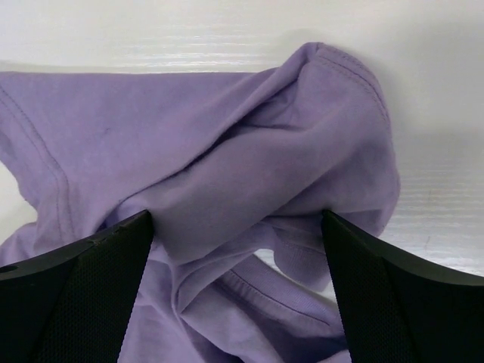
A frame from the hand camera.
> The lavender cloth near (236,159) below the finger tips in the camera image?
No.
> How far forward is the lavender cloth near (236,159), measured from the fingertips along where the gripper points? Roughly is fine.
0.02 meters.
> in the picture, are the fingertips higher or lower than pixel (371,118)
Lower.
